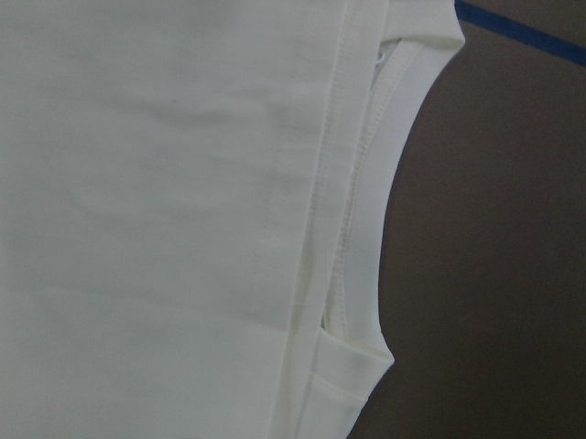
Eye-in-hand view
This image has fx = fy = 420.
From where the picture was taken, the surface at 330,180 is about 20.4 cm away.
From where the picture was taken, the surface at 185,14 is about 19.6 cm away.
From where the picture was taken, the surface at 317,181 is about 20.3 cm away.
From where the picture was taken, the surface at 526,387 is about 22.4 cm away.
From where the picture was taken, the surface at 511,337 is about 22.3 cm away.
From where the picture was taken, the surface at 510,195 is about 22.6 cm away.
